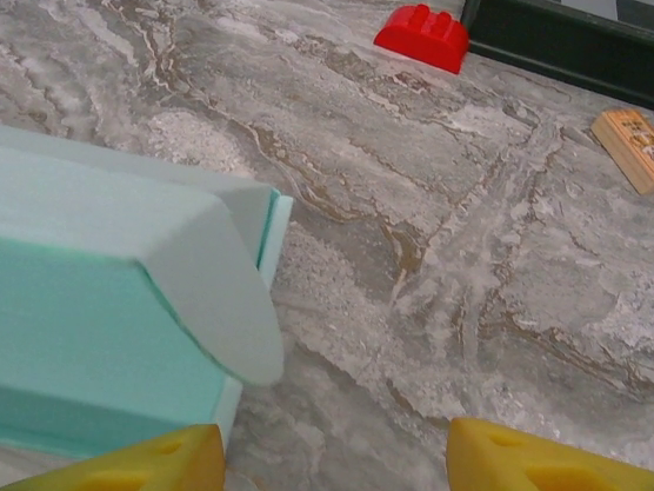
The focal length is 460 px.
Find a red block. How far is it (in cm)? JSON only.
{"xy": [432, 39], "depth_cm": 30.6}
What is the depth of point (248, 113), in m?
0.27
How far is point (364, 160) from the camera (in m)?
0.26
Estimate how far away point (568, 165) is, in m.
0.28
